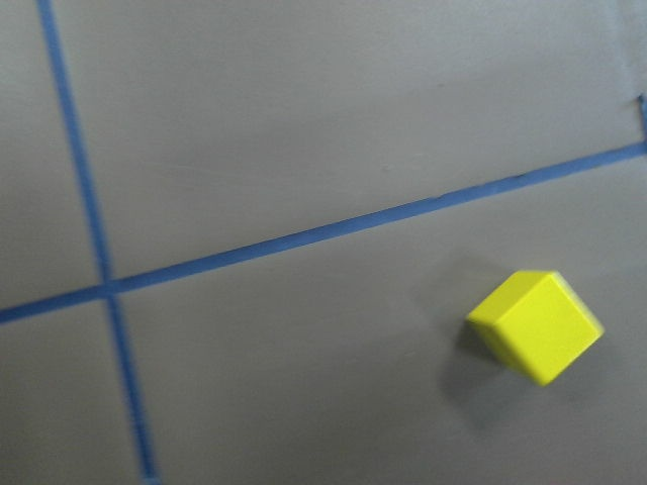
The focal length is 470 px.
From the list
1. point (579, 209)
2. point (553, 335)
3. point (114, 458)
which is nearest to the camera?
point (553, 335)

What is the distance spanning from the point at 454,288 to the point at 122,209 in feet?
0.70

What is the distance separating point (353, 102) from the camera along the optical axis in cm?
30.4

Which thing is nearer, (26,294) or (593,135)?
(26,294)

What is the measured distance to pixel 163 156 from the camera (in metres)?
0.30

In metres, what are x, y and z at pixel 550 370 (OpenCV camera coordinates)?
(0.121, 0.067, 0.251)

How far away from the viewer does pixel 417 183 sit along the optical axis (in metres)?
0.30

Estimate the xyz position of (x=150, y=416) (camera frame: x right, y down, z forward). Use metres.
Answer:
(-0.106, 0.105, 0.286)

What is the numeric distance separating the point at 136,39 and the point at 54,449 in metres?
0.26

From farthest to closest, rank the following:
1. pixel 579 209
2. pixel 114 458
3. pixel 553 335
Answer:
pixel 579 209
pixel 114 458
pixel 553 335

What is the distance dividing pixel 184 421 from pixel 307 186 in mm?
164

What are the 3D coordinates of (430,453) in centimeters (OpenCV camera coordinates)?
(6.6, 12.9, 29.2)

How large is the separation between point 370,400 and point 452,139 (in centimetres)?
17.5

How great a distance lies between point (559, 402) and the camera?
0.30 metres

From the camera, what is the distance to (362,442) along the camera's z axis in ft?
0.96

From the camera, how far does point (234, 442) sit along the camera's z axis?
0.945 feet

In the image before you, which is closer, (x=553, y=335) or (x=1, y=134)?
(x=553, y=335)

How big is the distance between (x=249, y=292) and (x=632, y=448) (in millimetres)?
264

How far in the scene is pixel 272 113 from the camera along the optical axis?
11.86 inches

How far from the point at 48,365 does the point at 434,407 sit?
23.9cm

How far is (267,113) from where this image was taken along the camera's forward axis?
0.30 metres

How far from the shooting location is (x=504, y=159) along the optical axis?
12.08 inches
